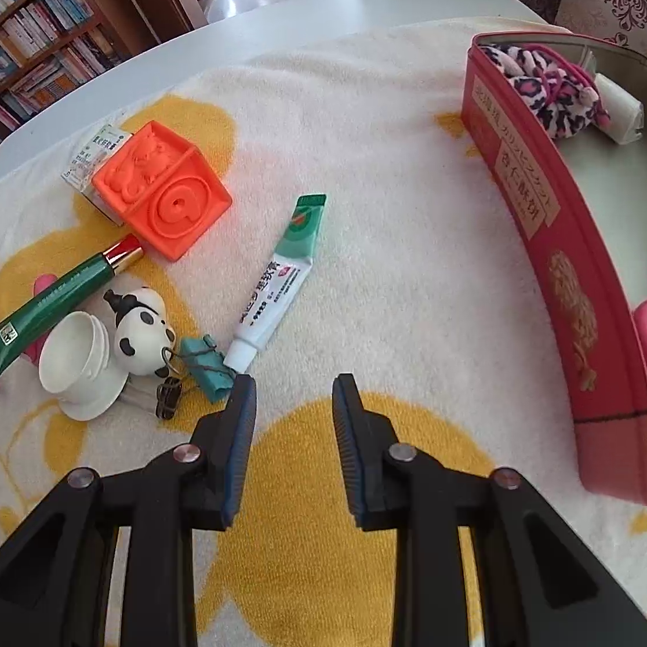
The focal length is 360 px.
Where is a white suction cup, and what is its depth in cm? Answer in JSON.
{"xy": [79, 356], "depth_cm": 16.6}
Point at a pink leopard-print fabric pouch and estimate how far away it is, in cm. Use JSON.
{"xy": [548, 84], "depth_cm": 13.1}
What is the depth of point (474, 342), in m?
0.144
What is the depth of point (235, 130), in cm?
23.0
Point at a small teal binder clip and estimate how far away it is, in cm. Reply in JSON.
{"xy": [206, 362], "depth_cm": 15.9}
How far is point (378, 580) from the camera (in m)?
0.115
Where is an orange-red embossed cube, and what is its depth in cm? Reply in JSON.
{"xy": [160, 188], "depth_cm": 16.3}
